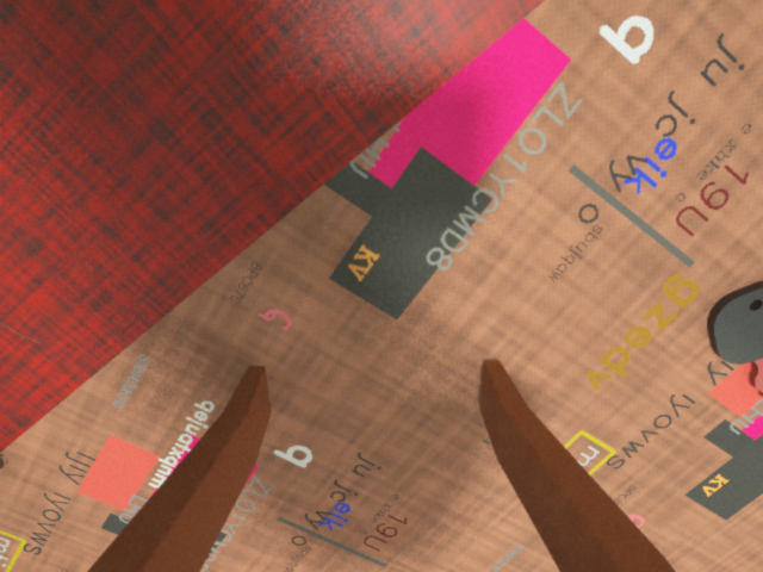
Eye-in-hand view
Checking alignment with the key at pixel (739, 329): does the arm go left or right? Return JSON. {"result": "right"}
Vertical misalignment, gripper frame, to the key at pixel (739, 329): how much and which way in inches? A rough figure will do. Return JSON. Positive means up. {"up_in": 1}
